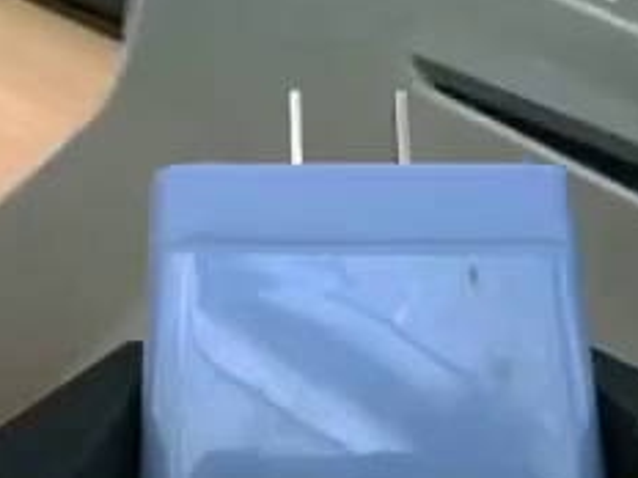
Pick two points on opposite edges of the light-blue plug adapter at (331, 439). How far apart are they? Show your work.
Real size ~ 4.3 cm
Opposite edges: (144, 439), (598, 439)
Size in the image = 598 - 144 = 454 px
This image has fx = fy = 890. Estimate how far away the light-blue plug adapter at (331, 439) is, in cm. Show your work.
Depth = focal length * real size / size in the image = 890 * 4.3 / 454 = 8.4 cm
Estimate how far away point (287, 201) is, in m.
0.09
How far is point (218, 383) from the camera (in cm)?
8.5
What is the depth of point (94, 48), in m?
0.26
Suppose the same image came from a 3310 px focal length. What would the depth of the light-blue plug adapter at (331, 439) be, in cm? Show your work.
Depth = focal length * real size / size in the image = 3310 * 4.3 / 454 = 31.4 cm
